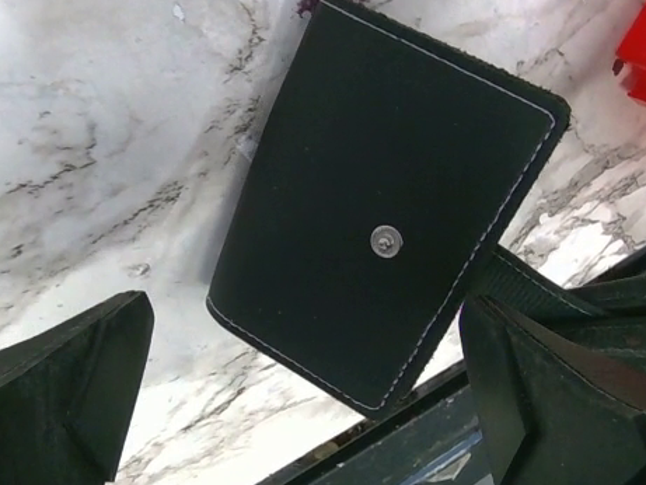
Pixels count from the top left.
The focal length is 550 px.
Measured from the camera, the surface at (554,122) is 13.1 centimetres away.
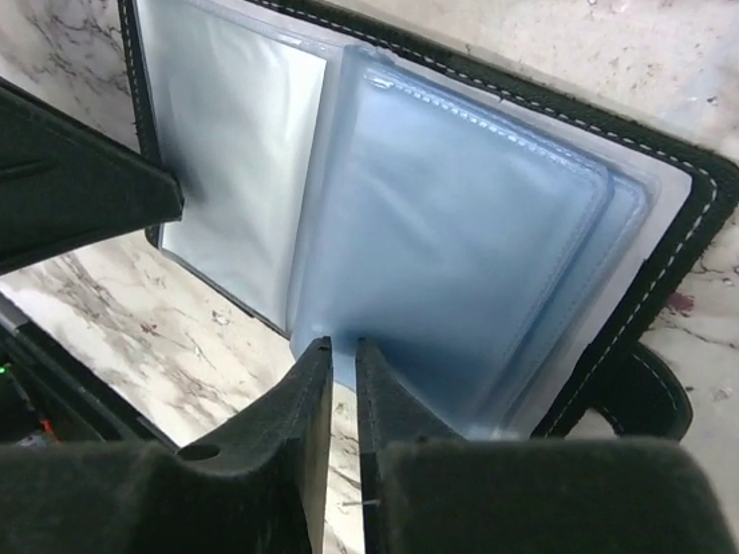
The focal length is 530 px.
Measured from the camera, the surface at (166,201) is 15.7 centimetres away.
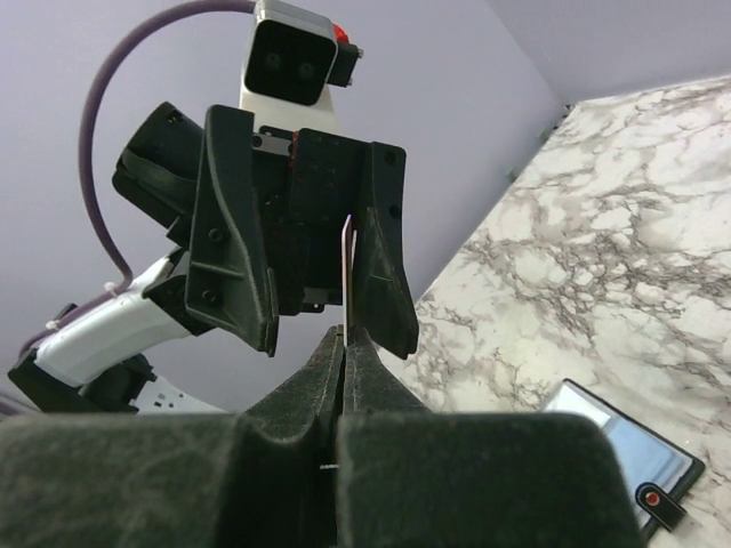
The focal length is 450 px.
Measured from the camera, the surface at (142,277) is 37.2 centimetres away.
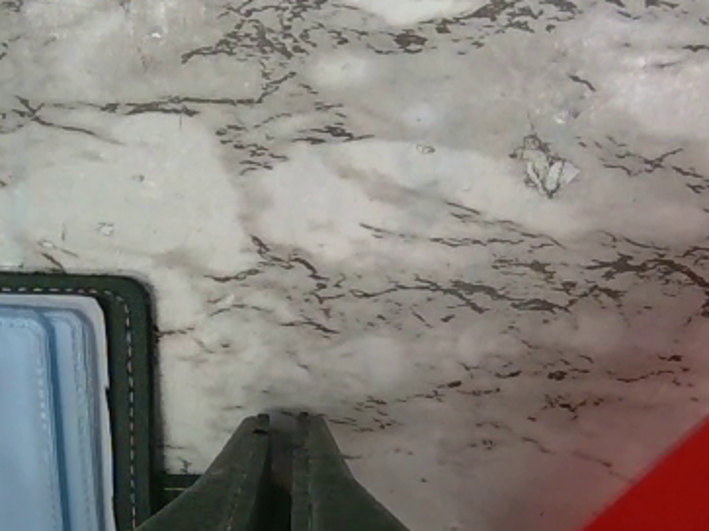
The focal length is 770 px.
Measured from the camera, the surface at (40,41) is 13.4 centimetres away.
